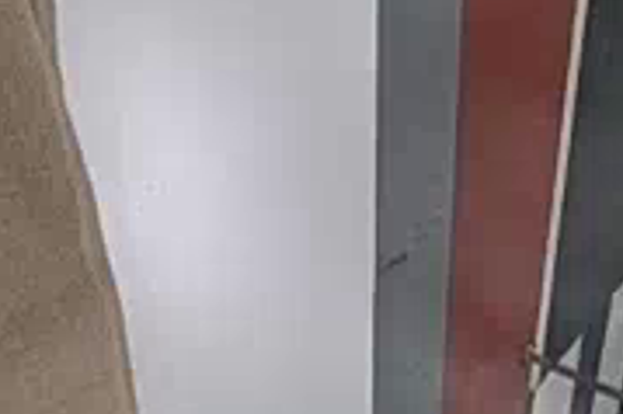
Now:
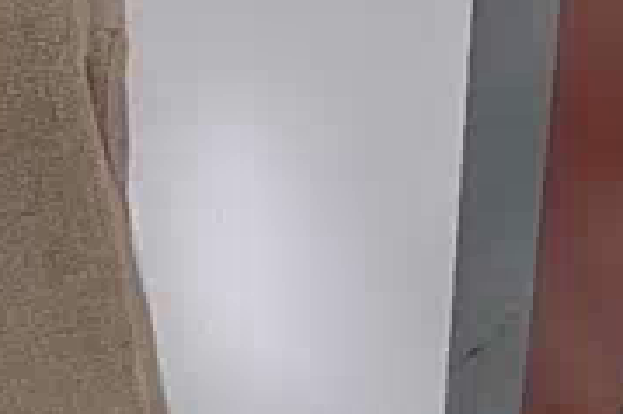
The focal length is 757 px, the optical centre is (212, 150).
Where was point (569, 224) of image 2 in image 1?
[482, 132]
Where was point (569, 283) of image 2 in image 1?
[484, 188]
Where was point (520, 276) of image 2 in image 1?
[439, 184]
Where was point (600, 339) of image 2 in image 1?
[515, 239]
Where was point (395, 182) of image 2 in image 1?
[317, 53]
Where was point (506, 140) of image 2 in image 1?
[420, 53]
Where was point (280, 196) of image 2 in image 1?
[207, 66]
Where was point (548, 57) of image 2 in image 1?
out of view
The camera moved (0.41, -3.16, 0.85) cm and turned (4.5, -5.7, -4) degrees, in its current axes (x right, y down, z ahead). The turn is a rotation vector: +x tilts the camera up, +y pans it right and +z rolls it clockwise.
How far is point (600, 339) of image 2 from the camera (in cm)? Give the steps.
Match in image 1: (515, 239)
Lens distortion: small
Without the rotation = (515, 239) rotated by (-4.5, 5.7, 4) degrees = (602, 331)
Shift in y = 331 - 339 = -8 px, too small to triangulate
Depth by eye ≈ 272.5 cm
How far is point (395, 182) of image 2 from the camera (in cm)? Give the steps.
Match in image 1: (317, 53)
Lens distortion: small
Without the rotation = (317, 53) rotated by (-4.5, 5.7, 4) degrees = (399, 122)
Shift in y = 122 - 182 = -60 px
Pixels from centre = 122 - 150 = -28 px
Depth = (focal length · move down - pixels from centre · move ahead) / shift = (757 · (-3.16) - (-28) · 0.85) / (-60) = (-2392.12 - (-23.8)) / (-60) = -2368.32 / (-60) = 39.5 cm
